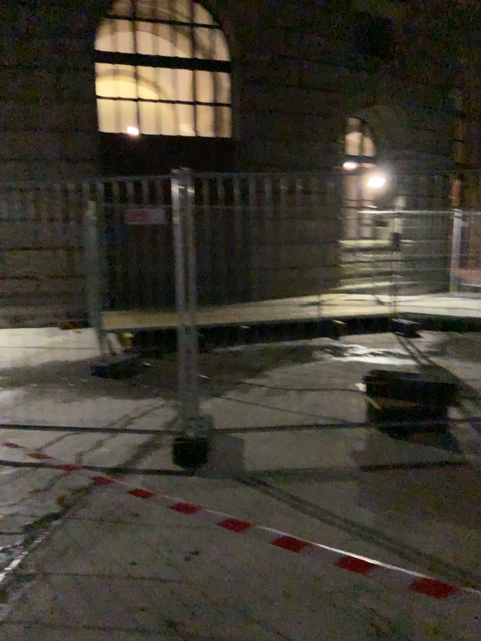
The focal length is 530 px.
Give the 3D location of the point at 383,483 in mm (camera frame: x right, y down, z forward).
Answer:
(855, 1010, 3170)

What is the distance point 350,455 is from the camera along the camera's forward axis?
358cm

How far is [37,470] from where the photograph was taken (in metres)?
3.47

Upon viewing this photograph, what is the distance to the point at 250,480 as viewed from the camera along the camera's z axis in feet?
10.7

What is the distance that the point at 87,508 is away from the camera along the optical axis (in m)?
2.96

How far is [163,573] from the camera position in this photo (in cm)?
235

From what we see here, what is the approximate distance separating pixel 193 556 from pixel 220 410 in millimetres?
2078

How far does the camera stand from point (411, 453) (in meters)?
3.57

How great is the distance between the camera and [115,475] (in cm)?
335

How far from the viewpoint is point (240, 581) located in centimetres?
227

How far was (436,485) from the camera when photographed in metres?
3.12

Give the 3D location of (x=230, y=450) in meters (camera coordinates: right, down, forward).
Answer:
(-0.06, 0.97, 3.76)

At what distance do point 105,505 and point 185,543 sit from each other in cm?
64

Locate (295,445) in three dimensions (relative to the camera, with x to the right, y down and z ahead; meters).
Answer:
(0.40, 0.94, 3.77)
